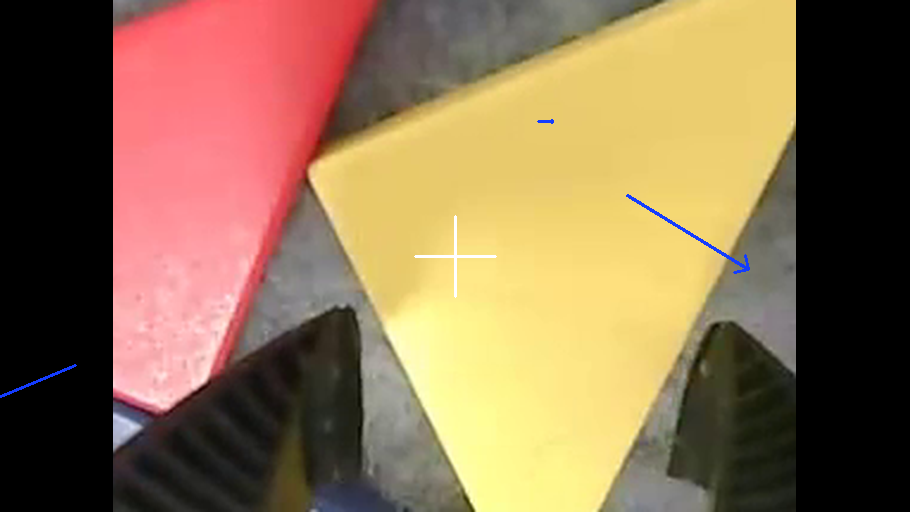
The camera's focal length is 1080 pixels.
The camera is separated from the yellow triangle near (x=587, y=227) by 12.9cm.
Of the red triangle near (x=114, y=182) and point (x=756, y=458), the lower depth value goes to point (x=756, y=458).
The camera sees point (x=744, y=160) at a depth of 12.5cm.
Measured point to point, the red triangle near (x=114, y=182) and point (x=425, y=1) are 4.3cm apart.
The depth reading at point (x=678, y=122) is 12.3cm.
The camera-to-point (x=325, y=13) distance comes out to 12.0cm.
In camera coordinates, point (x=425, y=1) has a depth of 12.6cm.
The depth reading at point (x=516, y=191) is 12.7cm.
